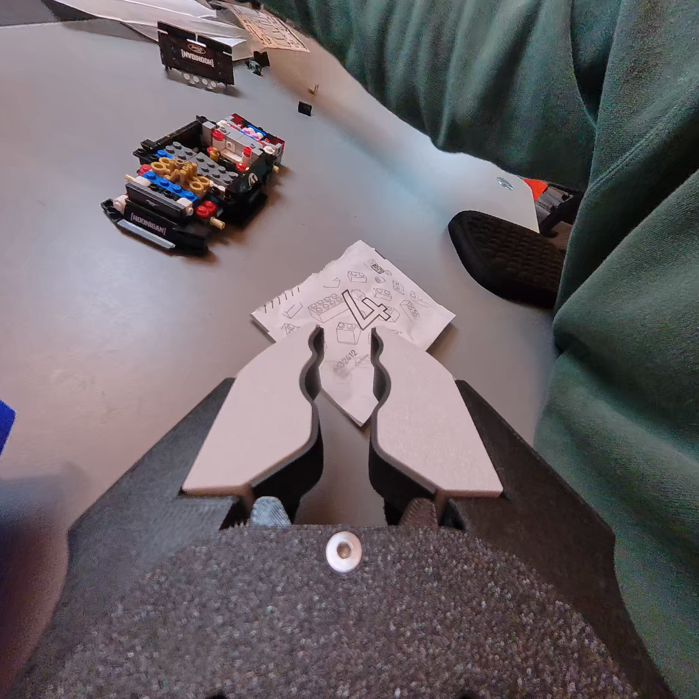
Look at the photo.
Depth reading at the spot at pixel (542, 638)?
Around 1.6 in.
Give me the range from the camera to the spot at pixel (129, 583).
The camera is 1.9 in from the spot at pixel (129, 583).
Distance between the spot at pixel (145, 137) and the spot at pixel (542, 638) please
I get 13.3 in.
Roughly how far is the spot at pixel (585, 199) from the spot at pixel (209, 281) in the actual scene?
Around 11.6 in, point to point.
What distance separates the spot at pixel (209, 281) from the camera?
Depth: 7.4 in.
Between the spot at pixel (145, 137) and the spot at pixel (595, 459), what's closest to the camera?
That would be the spot at pixel (595, 459).
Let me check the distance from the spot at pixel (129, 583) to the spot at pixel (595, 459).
It comes to 9.5 in.
